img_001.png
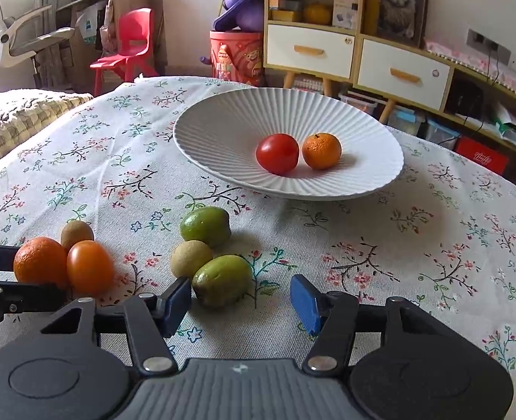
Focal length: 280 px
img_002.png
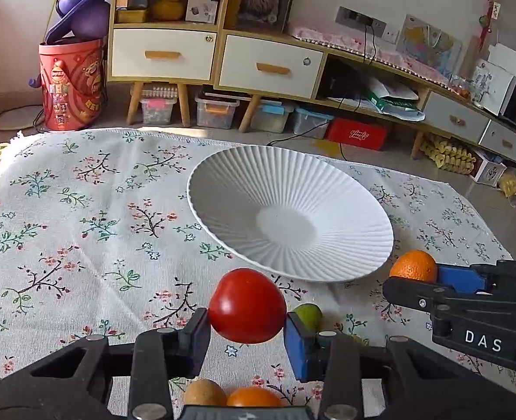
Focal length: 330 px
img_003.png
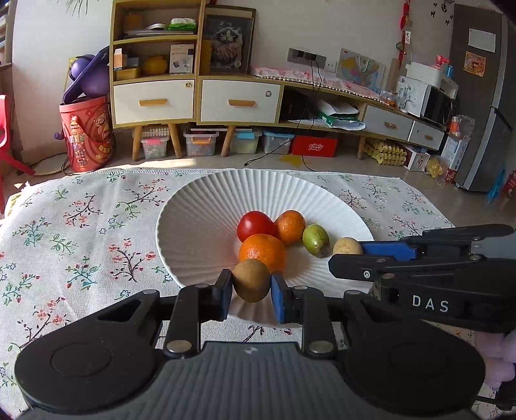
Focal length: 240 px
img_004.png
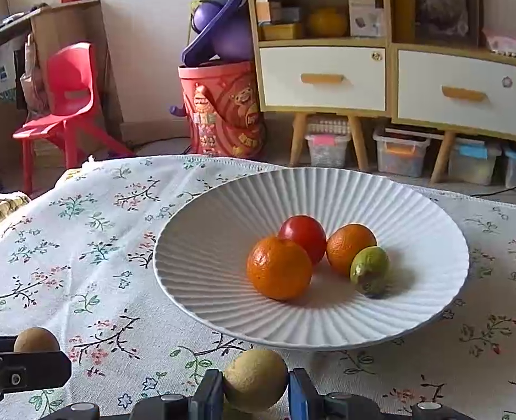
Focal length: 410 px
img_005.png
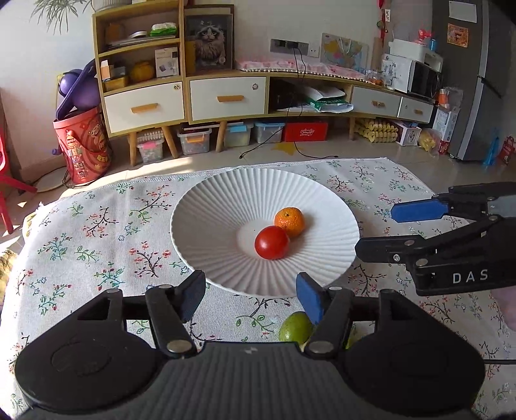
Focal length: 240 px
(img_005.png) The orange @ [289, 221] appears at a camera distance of 10.4 inches.
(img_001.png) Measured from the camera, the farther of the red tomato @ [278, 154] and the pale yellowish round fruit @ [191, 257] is the red tomato.
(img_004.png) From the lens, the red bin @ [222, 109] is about 48.7 inches away.
